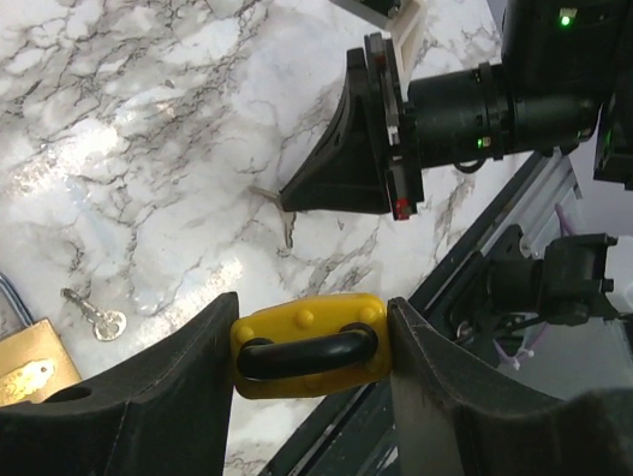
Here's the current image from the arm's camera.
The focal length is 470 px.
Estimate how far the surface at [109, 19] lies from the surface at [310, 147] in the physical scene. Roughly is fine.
Estimated: 0.18 m.
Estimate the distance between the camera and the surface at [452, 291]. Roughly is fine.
About 0.52 m.
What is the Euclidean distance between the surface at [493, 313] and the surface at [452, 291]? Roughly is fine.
About 0.07 m, straight-line.
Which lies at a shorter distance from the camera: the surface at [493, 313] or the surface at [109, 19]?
The surface at [109, 19], by the look of it.
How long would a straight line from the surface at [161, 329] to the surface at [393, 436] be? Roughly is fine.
I'd say 0.25 m.
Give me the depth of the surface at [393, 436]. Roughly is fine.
It's about 0.44 m away.
